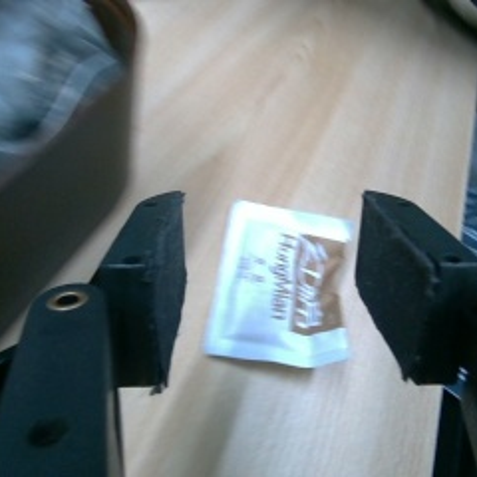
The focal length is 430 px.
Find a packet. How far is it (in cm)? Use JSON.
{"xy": [281, 285], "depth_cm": 17.2}
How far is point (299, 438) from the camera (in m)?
0.144
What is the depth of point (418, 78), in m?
0.286
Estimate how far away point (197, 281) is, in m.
0.165
